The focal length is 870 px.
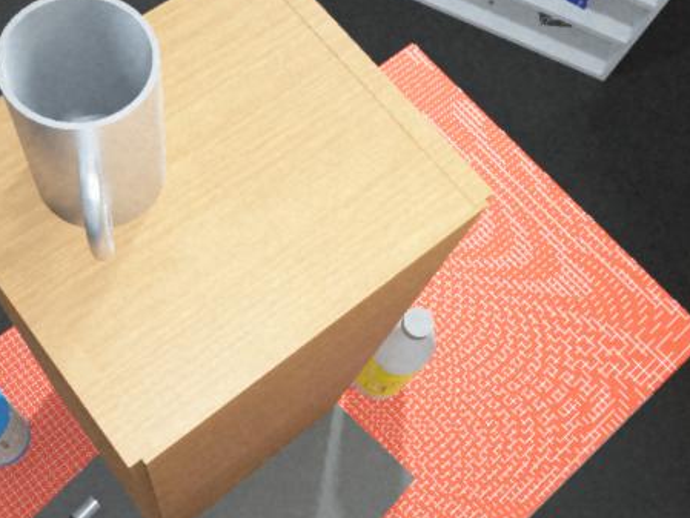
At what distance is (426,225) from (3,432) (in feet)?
1.783

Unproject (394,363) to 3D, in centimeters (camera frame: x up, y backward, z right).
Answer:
(-10.6, -89.5, 4.9)

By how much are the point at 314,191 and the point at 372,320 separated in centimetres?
12.2

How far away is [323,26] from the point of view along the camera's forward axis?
1.699ft

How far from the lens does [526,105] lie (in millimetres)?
2306

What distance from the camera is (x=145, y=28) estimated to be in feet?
1.229

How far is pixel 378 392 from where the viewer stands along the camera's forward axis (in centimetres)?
99.7

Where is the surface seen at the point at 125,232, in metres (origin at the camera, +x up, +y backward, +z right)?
(0.014, -0.451, -0.116)

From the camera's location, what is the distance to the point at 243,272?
1.489 feet

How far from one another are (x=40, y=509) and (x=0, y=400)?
0.173 m

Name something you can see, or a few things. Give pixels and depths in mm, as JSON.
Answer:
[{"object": "mug", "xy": [85, 82], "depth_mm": 437}]

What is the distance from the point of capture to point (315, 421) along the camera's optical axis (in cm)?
99.9

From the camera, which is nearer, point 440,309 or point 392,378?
point 392,378

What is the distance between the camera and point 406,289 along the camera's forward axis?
0.556 m

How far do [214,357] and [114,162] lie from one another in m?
0.112

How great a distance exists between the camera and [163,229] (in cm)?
45.5
